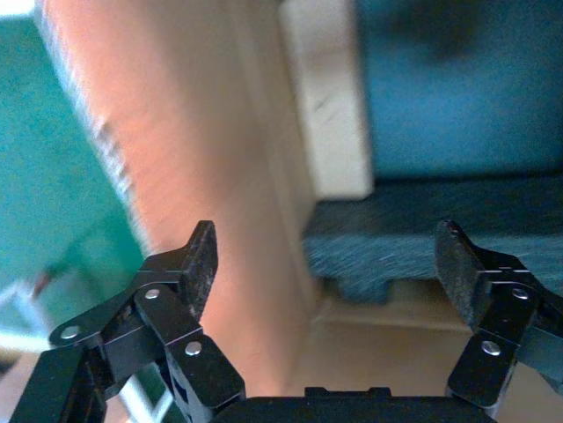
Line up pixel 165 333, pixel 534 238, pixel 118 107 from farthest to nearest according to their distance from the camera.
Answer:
pixel 534 238, pixel 118 107, pixel 165 333

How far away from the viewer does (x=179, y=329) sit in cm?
9.7

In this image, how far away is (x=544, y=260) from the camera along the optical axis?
0.287 meters

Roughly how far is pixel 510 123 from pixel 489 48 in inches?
2.73

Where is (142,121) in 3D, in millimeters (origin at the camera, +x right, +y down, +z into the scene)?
(-60, -39, 169)

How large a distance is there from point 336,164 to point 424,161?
89mm

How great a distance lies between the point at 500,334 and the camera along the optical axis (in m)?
0.090

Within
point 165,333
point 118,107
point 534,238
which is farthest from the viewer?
point 534,238

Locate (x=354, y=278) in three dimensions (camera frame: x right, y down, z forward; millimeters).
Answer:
(68, 62, 354)

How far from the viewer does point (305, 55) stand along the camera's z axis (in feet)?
1.049

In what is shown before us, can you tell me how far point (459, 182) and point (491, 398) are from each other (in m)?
0.335

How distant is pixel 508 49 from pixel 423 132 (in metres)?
0.093

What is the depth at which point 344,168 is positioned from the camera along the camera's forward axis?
1.199ft

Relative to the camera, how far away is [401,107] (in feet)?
1.159

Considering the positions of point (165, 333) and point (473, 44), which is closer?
point (165, 333)

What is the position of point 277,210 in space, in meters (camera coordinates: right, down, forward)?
(-0.003, -0.001, 0.300)

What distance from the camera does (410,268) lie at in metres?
0.331

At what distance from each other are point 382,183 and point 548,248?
0.529 ft

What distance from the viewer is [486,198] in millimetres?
342

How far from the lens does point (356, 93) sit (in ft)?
1.093

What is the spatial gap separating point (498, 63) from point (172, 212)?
29.5 centimetres

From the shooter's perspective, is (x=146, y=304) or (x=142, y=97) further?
(x=142, y=97)
